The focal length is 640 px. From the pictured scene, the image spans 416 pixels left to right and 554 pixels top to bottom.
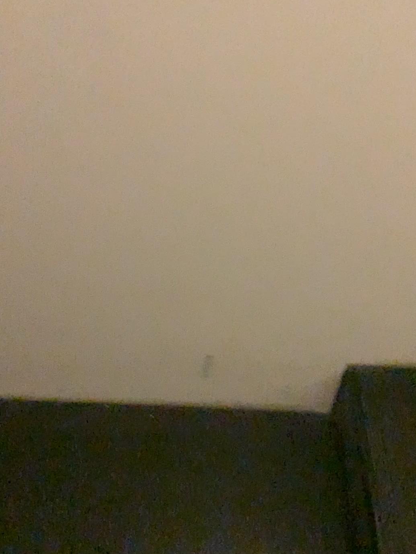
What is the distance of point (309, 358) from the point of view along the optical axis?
125 centimetres

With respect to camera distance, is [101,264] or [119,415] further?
[119,415]

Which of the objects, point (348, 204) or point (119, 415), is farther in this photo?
point (119, 415)

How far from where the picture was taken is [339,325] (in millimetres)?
1170

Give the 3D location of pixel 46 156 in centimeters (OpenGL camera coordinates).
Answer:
(-22, 17, -90)

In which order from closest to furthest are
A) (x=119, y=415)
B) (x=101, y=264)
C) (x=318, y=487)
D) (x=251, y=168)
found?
(x=251, y=168), (x=101, y=264), (x=318, y=487), (x=119, y=415)

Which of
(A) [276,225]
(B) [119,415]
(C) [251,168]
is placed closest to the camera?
(C) [251,168]

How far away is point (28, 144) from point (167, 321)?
42cm

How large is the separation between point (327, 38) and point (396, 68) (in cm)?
10

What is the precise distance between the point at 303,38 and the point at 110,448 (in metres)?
0.88

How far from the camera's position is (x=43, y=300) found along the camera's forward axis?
1.13m

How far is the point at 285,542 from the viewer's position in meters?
1.17

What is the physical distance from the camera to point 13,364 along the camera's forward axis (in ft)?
4.17

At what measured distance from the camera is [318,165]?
91cm

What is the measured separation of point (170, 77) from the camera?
2.66 ft

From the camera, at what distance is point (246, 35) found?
2.52ft

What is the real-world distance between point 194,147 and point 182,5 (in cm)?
20

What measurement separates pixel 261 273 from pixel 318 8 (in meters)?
0.45

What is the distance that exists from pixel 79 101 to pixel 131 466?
74 cm

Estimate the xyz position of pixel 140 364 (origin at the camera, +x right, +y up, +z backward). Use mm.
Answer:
(-134, -174, -1268)

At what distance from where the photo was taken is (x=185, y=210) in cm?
98

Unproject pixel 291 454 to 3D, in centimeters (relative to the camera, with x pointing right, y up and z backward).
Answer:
(17, -37, -130)
